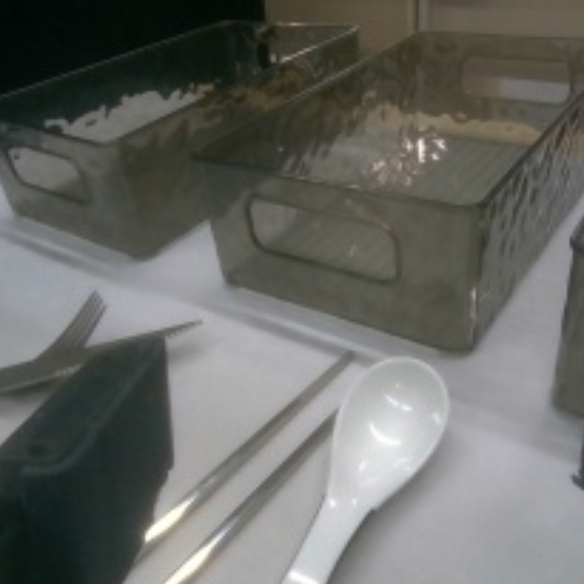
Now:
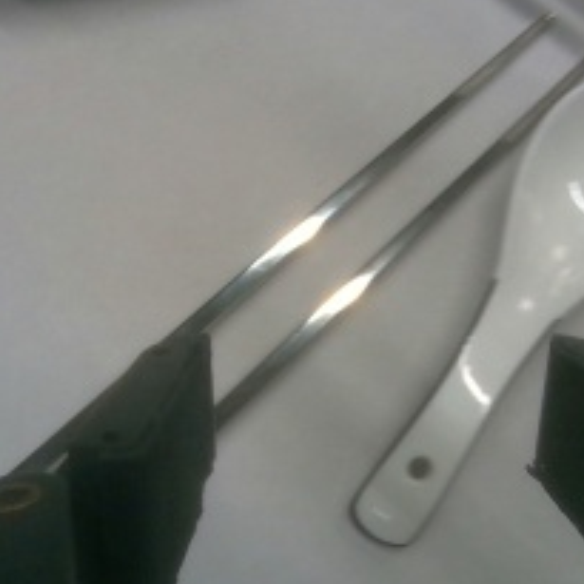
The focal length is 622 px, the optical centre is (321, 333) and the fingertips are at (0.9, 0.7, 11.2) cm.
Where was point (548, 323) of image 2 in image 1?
[365, 513]
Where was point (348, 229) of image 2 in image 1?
[213, 501]
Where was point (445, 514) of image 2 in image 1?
out of view
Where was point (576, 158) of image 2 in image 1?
[368, 410]
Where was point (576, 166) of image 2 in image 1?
[368, 415]
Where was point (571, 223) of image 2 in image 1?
[369, 447]
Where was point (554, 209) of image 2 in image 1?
[358, 443]
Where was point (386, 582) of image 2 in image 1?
out of view
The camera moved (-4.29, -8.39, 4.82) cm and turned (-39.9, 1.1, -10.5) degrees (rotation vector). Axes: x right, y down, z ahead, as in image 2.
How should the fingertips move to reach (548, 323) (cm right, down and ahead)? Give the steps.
Same point in image 1: (365, 513)
Lens distortion: small
With the camera's turn undone = (365, 513) rotated by (39.9, -1.1, 10.5) degrees = (362, 66)
Disparity in y = 66 - 323 = -257 px
Pixels from centre = 66 - 333 = -267 px
Depth = (focal length * move down - pixels from centre * move ahead) / disparity = (622 * (-8.39) - (-267) * 4.82) / (-257) = (-5218.58 - (-1286.94)) / (-257) = -3931.64 / (-257) = 15.3 cm
Right of the camera = (x - centre x) * depth / focal length = (548 - 321) * 15.3 / 622 = 5.6 cm
Down from the camera = (y - centre y) * depth / focal length = (323 - 333) * 15.3 / 622 = -0.2 cm
From the fingertips = (right, down, depth) - fingertips = (5.6, -0.2, 15.3) - (0.9, 0.7, 11.2) = (4.7, -0.9, 4.1) cm
Would the fingertips close on that exact spot? no
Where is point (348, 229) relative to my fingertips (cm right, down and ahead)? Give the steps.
Same point in image 1: (213, 501)
Lens distortion: small
With the camera's turn undone = (213, 501) rotated by (39.9, -1.1, 10.5) degrees = (204, 21)
Disparity in y = 21 - 229 = -208 px
Pixels from centre = 21 - 333 = -312 px
Depth = (focal length * move down - pixels from centre * move ahead) / disparity = (622 * (-8.39) - (-312) * 4.82) / (-208) = (-5218.58 - (-1503.84)) / (-208) = -3714.74 / (-208) = 17.9 cm
Right of the camera = (x - centre x) * depth / focal length = (348 - 321) * 17.9 / 622 = 0.8 cm
Down from the camera = (y - centre y) * depth / focal length = (229 - 333) * 17.9 / 622 = -3.0 cm
From the fingertips = (right, down, depth) - fingertips = (0.8, -3.0, 17.9) - (0.9, 0.7, 11.2) = (-0.1, -3.7, 6.7) cm
Would the fingertips close on that exact spot? no
